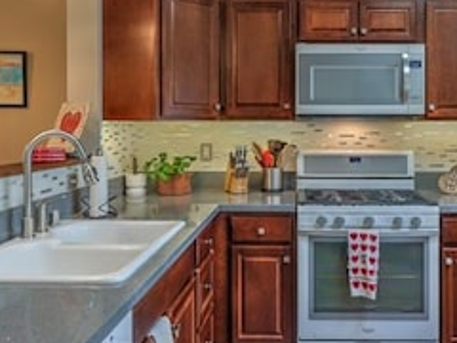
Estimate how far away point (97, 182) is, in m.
2.547
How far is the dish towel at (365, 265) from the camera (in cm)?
289.3
